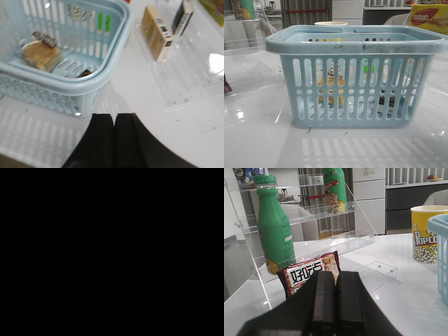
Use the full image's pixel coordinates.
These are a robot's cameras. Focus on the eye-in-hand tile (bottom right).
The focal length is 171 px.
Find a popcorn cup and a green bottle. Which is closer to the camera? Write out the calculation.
Popcorn cup: pixel (427, 234), depth ≈ 53.5 cm
Green bottle: pixel (274, 227), depth ≈ 34.5 cm
Compare the depths: 34.5 < 53.5
Answer: green bottle
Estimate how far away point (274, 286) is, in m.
0.525
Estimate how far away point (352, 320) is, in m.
0.069
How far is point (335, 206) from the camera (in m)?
0.513
